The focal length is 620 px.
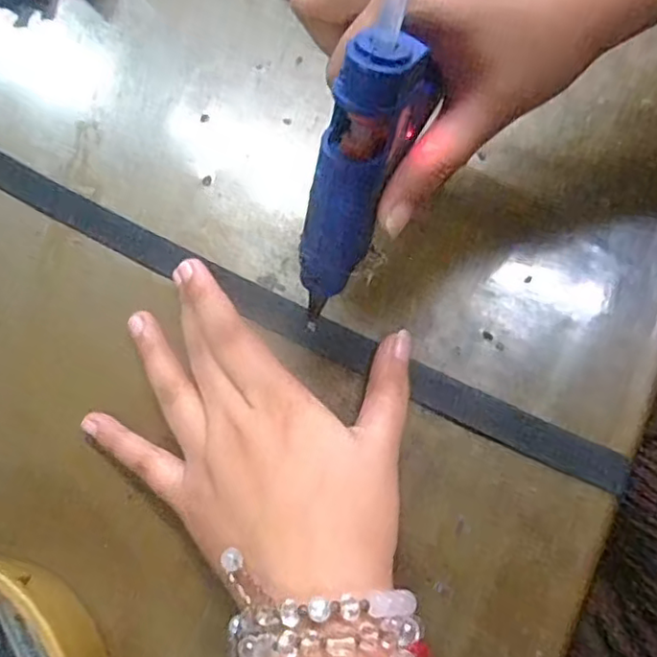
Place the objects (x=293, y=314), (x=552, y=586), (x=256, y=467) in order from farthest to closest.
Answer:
1. (x=293, y=314)
2. (x=552, y=586)
3. (x=256, y=467)

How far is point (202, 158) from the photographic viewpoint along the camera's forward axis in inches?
12.57

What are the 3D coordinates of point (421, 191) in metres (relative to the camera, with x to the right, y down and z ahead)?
(0.032, -0.049, 0.220)

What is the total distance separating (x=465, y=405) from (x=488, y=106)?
0.127m

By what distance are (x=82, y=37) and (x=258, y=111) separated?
0.387ft

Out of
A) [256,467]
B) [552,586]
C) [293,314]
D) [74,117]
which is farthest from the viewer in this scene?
[74,117]

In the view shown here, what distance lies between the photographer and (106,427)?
0.866 ft

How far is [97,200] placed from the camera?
309 mm

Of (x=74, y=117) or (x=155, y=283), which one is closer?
(x=155, y=283)

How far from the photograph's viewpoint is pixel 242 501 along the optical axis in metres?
0.228

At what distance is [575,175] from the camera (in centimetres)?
32.7

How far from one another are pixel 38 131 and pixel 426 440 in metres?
0.259

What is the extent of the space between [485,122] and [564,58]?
3.6cm

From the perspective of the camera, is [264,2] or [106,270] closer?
[106,270]

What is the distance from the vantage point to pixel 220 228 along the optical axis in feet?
0.994

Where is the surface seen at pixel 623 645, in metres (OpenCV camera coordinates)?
(0.150, 0.161, 0.326)

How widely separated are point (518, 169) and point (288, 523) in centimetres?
21.7

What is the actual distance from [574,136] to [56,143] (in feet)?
0.910

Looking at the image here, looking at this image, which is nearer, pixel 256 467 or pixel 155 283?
pixel 256 467

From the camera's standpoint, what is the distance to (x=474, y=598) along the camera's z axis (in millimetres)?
253

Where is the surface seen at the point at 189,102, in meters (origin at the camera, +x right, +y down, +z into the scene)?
(-0.077, -0.124, 0.332)

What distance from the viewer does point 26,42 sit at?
34.6cm

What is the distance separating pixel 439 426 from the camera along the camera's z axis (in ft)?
0.893
